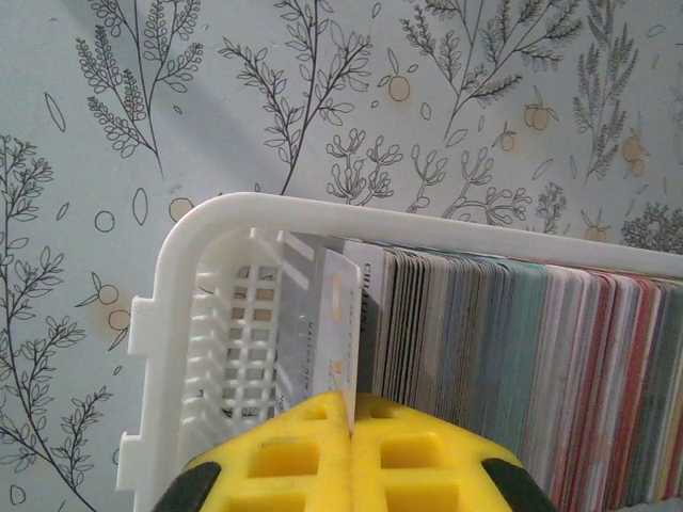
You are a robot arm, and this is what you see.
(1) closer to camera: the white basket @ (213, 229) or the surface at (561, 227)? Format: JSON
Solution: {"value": "white basket @ (213, 229)"}
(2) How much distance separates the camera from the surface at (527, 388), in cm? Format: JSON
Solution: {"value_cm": 12.3}
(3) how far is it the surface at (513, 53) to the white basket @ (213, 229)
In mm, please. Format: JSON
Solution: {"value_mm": 145}
